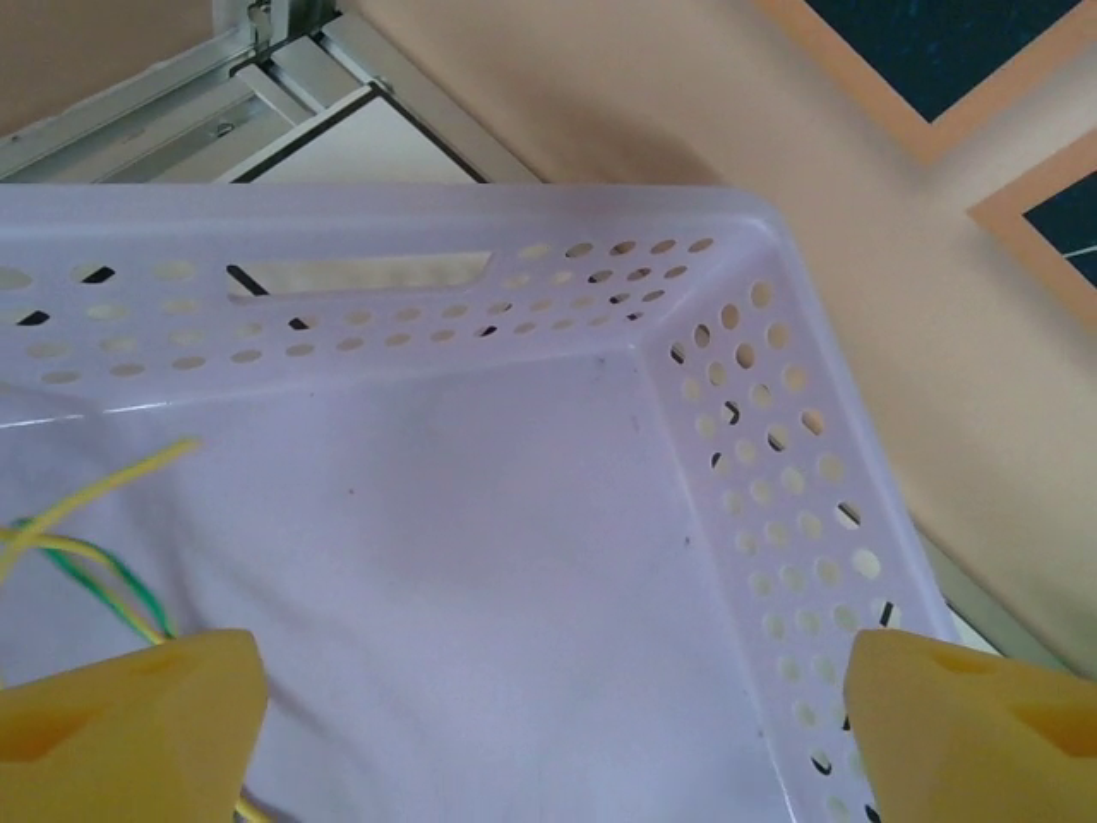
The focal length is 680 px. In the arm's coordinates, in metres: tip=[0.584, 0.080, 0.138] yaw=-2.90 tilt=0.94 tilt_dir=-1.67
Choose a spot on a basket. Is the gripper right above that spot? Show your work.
Basket: pixel (551, 522)
Going straight down, the gripper lands at: (377, 685)
Offset right in the image ≈ 0.053 m
Offset up in the image ≈ 0.053 m
Image right, in the arm's axes = (cos(yaw), sin(yaw)) = (cos(-2.90), sin(-2.90)) = (-0.971, -0.239)
Image up, in the arm's axes = (-sin(yaw), cos(yaw)) = (0.239, -0.971)
Move = offset right × image right + offset up × image up = 0.053 × (-0.971, -0.239) + 0.053 × (0.239, -0.971) = (-0.039, -0.064) m
New position = tip + move = (0.584, 0.080) + (-0.039, -0.064) = (0.545, 0.016) m
Distance to move = √((-0.039)² + (-0.064)²) = 0.075 m
Lined up (within 0.02 m)? 0.075 ≥ 0.02, so no
